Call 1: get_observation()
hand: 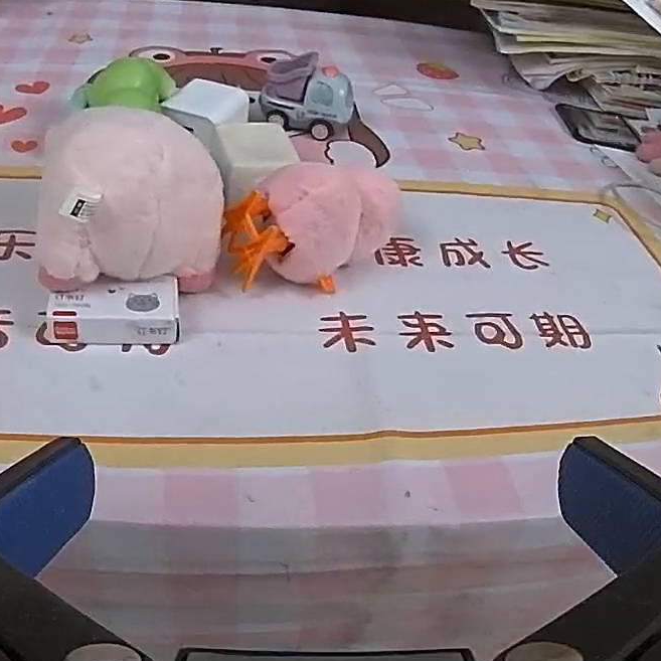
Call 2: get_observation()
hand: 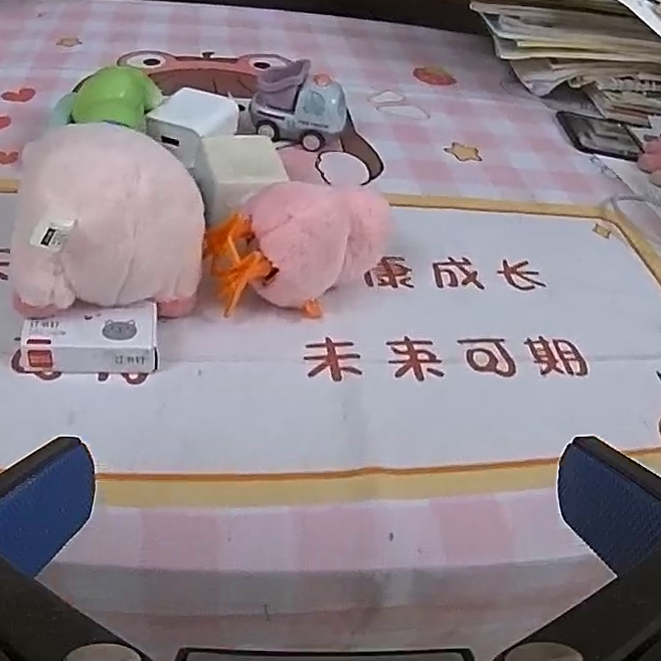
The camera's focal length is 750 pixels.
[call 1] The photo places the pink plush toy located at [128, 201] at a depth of 10.9 inches.
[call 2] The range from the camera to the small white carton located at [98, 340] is 11.2 inches.
